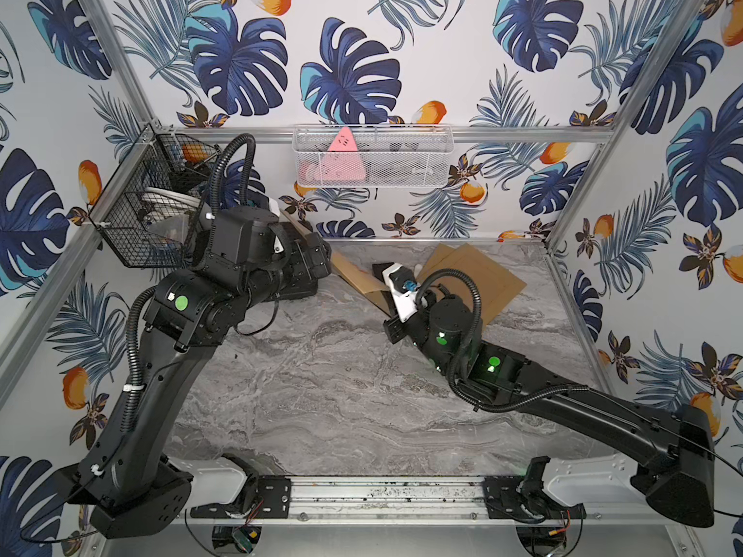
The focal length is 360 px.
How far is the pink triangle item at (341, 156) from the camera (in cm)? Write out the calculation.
Opposite edges: (341, 131), (341, 180)
True size ~ 12.0 cm
Size in the image = 180 - 131 = 49 px
Distance = focal length * true size / size in the image = 360 * 12.0 / 49 = 88.2 cm
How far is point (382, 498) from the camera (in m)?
0.774
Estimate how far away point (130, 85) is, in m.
0.841
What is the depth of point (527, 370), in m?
0.514
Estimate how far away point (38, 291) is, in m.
0.612
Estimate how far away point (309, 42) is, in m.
0.799
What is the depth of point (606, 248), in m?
1.000
